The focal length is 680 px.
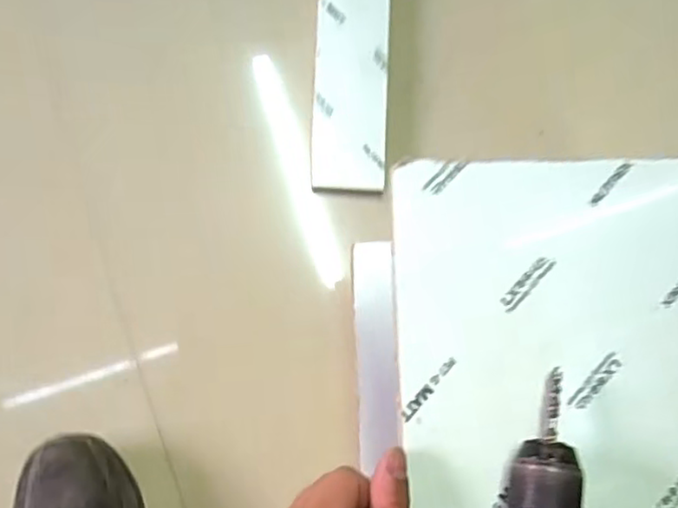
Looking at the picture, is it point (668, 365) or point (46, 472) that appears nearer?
point (668, 365)

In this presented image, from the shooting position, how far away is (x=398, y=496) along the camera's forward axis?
34.9 centimetres

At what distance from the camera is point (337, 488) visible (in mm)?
344

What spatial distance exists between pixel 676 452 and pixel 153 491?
472 millimetres

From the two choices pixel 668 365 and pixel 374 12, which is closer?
pixel 668 365

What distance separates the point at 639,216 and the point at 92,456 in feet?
1.573

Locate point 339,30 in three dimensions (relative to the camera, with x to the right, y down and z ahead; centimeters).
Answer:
(0.2, -22.4, 70.0)

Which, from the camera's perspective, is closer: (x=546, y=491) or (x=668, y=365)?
(x=546, y=491)

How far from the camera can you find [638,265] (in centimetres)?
39.3

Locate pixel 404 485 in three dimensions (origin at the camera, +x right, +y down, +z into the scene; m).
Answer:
(0.035, 0.124, 0.355)

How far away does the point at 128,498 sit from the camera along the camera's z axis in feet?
2.002

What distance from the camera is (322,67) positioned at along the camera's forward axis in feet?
2.284

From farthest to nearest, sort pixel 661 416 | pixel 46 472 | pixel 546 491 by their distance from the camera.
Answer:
pixel 46 472
pixel 661 416
pixel 546 491

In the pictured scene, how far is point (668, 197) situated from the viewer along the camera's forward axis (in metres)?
0.395

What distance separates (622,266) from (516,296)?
0.069 m

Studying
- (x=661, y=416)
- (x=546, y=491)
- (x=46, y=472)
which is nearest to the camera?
(x=546, y=491)

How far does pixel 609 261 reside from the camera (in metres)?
0.397

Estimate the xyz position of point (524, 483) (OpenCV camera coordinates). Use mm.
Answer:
(97, 119, 342)

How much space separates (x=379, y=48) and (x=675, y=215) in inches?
15.30

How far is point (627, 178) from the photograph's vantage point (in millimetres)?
399

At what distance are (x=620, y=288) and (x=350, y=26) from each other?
424mm

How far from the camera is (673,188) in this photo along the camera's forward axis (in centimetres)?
39.7

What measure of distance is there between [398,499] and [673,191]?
0.241 m
